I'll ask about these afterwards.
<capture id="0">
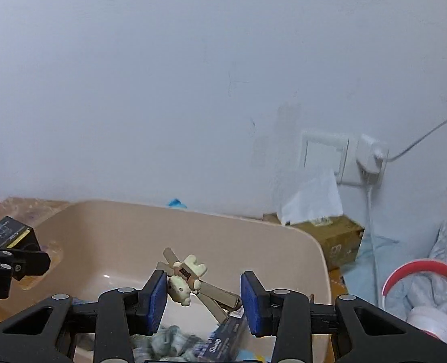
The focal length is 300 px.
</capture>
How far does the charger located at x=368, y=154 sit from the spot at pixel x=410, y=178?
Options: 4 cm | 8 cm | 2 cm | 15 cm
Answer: 15 cm
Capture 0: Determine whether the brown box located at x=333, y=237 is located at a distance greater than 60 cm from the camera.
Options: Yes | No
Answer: No
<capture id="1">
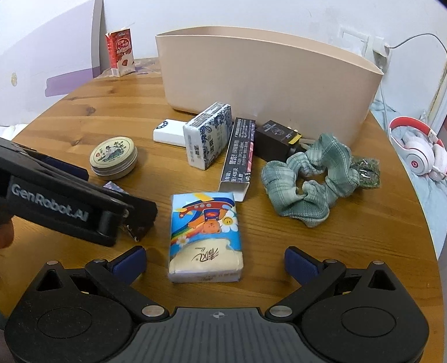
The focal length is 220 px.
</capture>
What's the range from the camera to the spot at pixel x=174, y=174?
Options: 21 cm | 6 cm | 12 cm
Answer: 21 cm
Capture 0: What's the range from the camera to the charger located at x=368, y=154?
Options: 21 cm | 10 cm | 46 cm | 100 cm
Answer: 46 cm
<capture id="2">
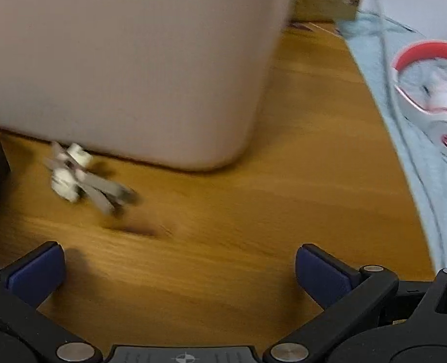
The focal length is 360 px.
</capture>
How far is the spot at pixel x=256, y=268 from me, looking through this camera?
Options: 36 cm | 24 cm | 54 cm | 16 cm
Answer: 16 cm
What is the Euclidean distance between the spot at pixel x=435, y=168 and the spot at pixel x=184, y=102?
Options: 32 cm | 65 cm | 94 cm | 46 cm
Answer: 32 cm
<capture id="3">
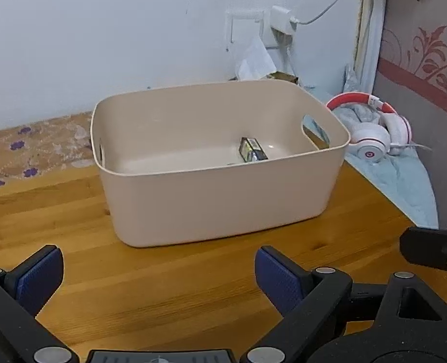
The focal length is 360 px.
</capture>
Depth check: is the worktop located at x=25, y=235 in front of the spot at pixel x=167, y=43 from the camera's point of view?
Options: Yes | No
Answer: Yes
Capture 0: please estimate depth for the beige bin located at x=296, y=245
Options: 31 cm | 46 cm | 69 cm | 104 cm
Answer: 31 cm
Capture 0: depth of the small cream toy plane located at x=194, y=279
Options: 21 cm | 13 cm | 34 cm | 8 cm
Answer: 13 cm
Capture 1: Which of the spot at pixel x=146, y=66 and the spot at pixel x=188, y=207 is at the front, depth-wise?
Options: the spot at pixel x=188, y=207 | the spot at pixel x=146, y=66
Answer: the spot at pixel x=188, y=207
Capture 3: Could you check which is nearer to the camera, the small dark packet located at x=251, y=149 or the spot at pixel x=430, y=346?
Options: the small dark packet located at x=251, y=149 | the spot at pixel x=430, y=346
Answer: the spot at pixel x=430, y=346
